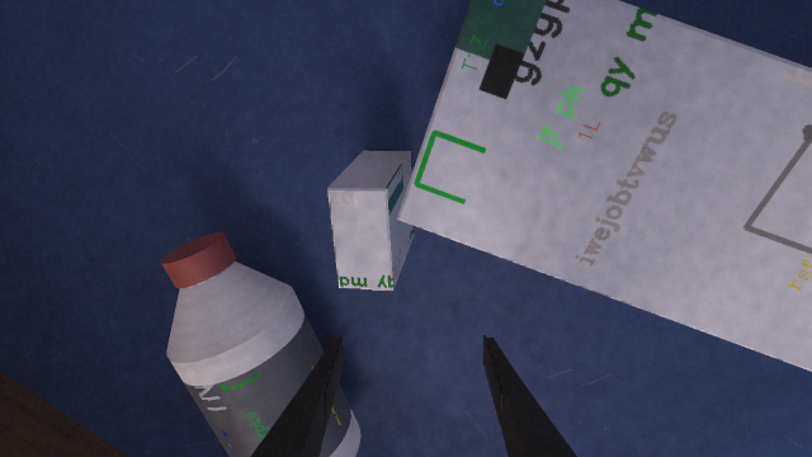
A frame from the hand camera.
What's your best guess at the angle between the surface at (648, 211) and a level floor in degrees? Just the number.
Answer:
0
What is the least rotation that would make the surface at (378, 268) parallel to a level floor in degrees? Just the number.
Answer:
0
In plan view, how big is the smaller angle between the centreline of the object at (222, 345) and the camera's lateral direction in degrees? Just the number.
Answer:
71
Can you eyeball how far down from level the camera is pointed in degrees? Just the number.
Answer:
64
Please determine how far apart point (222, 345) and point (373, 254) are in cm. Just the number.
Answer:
8.3
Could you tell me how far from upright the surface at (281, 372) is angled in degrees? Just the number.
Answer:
36
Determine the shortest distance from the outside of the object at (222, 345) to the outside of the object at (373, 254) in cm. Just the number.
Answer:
4.2
